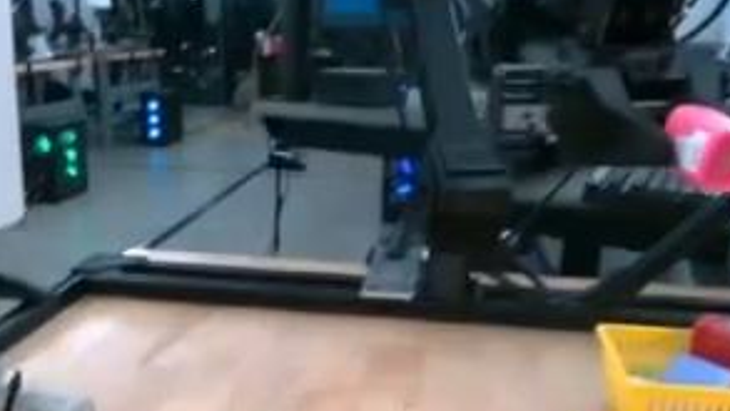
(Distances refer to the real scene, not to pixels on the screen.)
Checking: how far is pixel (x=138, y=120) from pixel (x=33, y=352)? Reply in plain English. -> Straight-line distance, pixel (x=138, y=120) to pixel (x=33, y=352): 4680 millimetres.
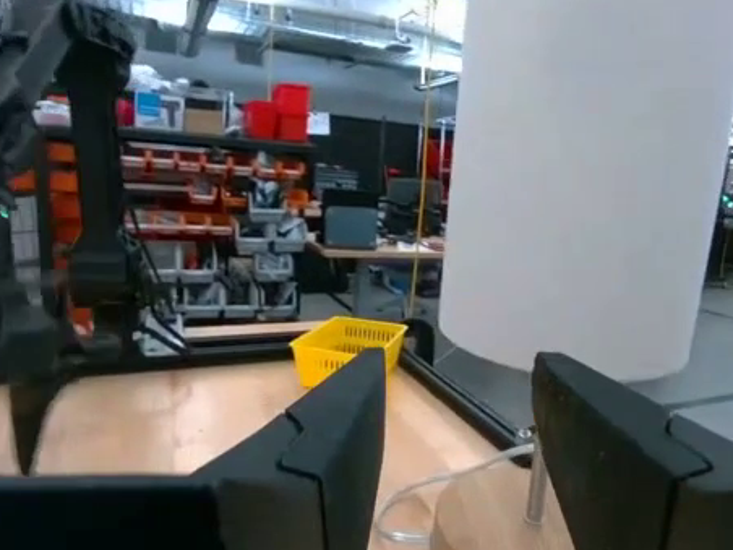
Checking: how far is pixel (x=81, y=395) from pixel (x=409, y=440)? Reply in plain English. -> Straight-line distance, pixel (x=81, y=395) to pixel (x=409, y=440): 375 millimetres.
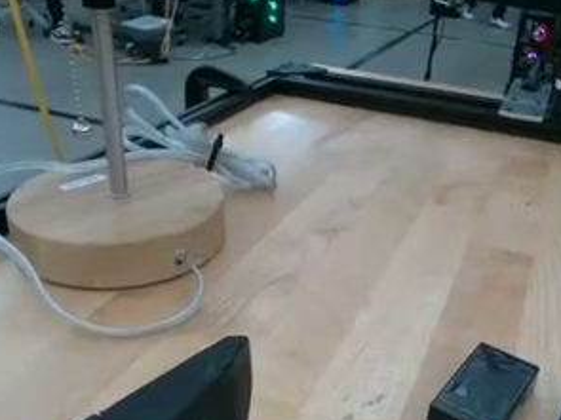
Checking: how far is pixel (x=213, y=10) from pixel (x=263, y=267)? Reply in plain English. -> Straight-line distance, pixel (x=213, y=10) to pixel (x=263, y=267): 4528 millimetres.
